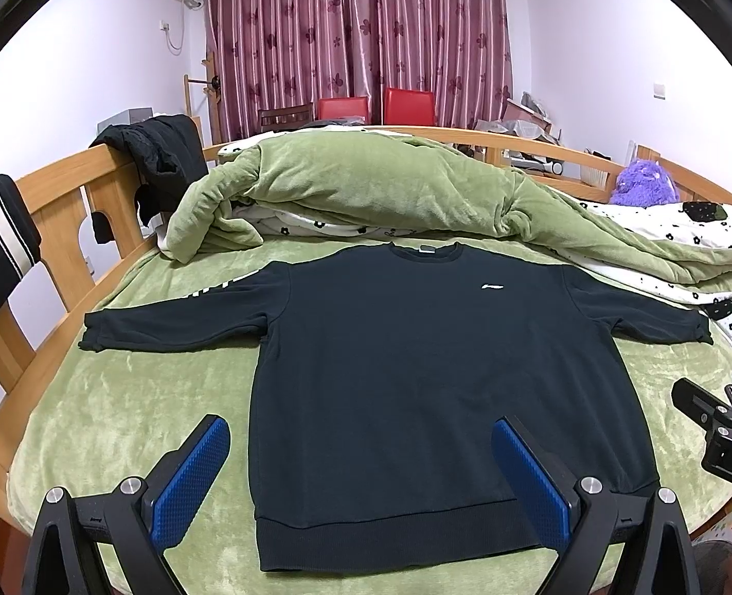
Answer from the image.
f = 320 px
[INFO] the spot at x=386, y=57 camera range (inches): 73
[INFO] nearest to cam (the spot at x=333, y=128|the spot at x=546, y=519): spot at x=546, y=519
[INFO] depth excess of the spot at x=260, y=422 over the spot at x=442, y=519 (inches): 4
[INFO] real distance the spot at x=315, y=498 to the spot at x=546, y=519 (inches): 10
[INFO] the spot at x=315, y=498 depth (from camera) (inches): 10
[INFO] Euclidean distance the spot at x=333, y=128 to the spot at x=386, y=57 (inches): 64
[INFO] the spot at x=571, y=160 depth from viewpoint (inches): 41
